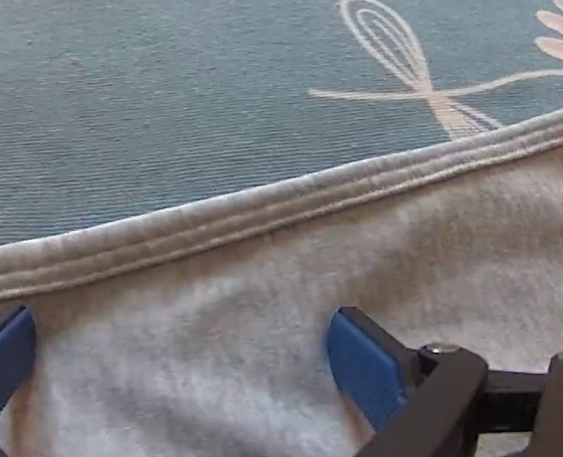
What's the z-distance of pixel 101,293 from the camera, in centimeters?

16.1 centimeters.

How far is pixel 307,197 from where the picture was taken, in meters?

The camera is 0.182 meters from pixel 307,197.

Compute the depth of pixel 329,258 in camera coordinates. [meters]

About 0.175 meters from the camera.

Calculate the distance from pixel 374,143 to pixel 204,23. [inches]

Best guess: 3.3 inches.

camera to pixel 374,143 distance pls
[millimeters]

About 203 millimeters from the camera.

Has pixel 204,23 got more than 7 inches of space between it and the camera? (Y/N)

Y.

